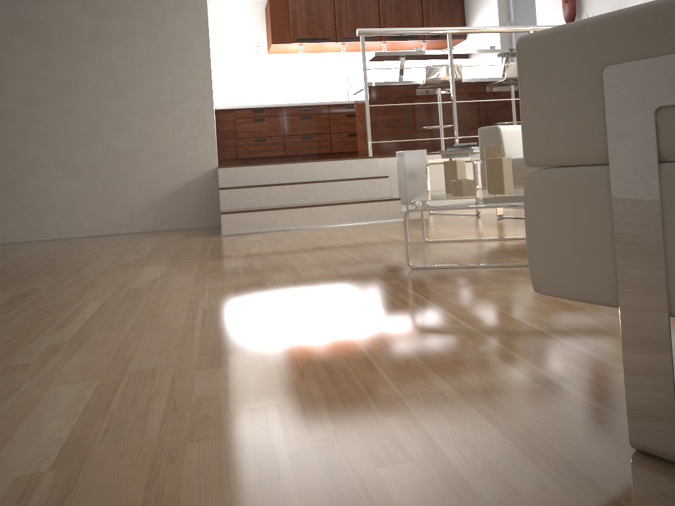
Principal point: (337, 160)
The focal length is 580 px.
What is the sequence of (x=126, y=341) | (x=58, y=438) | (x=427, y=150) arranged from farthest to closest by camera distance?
(x=427, y=150) > (x=126, y=341) > (x=58, y=438)

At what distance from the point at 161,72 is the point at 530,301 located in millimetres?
3518

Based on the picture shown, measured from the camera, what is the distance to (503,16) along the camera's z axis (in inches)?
281

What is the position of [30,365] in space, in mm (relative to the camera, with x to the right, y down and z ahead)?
(-682, 455, 1283)

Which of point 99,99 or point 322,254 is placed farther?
point 99,99

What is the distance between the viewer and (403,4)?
787cm

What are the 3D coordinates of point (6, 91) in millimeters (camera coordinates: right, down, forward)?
(-2369, -498, 4137)

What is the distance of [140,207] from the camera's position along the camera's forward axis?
430 cm

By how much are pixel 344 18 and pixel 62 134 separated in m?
4.42

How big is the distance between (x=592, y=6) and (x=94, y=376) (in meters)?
5.42

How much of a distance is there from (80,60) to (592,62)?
4.17m

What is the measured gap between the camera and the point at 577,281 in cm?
80

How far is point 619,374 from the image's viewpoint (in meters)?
1.01

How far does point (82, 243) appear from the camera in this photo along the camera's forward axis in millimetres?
3797

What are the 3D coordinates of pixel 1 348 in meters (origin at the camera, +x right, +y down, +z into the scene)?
(-0.84, 0.47, 1.44)

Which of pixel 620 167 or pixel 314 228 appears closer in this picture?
pixel 620 167

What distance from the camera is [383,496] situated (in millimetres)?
688

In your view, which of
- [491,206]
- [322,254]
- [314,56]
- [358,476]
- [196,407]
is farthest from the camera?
[314,56]

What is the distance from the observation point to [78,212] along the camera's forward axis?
4.22m

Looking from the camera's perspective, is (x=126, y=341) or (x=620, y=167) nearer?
(x=620, y=167)

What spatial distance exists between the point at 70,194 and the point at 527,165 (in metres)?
4.03

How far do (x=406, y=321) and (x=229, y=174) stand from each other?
2.93m

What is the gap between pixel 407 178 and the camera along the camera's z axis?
440 centimetres
